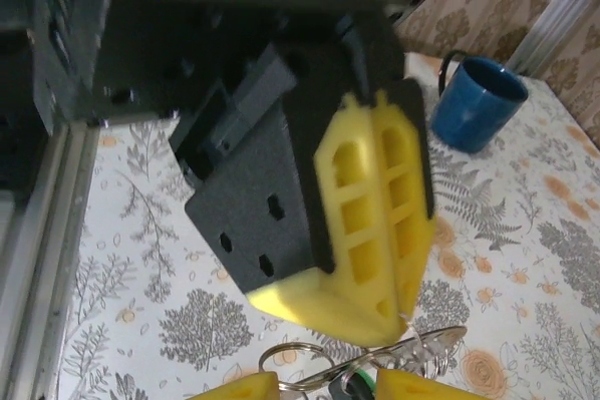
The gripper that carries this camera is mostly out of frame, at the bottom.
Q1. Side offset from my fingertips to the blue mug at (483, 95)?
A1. right: 180 mm

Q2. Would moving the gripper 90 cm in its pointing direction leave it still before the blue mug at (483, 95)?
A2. no

